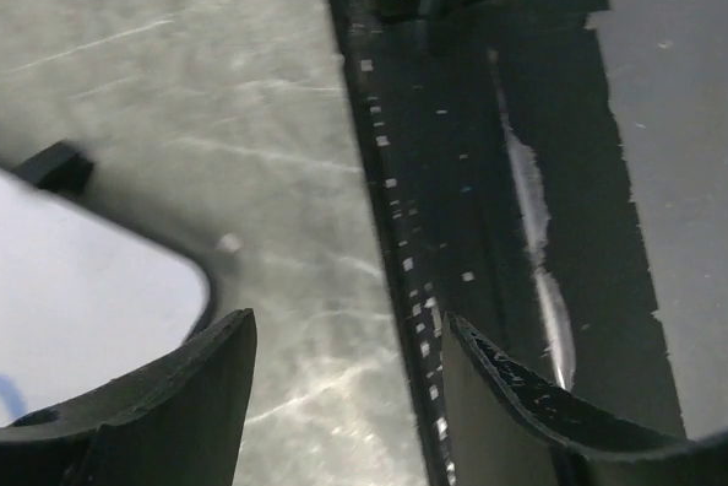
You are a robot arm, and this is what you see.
Measured left/right from the fingertips, the whiteboard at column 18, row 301 sits 13.8 centimeters to the left.
Moving straight along its axis, the tool tip reaches the level of the whiteboard after 4.1 centimeters.
